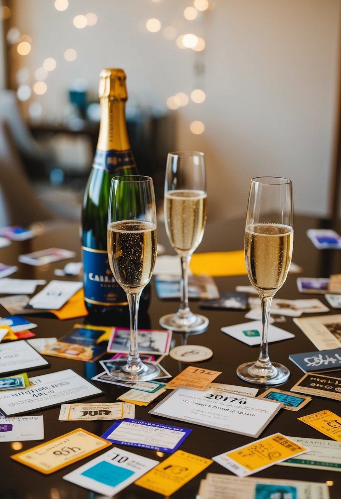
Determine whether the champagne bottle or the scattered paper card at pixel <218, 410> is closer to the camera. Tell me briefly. the scattered paper card
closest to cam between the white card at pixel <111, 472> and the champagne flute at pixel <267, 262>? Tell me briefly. The white card is nearer.
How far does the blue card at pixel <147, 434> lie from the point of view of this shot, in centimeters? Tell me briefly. About 78.1 cm.
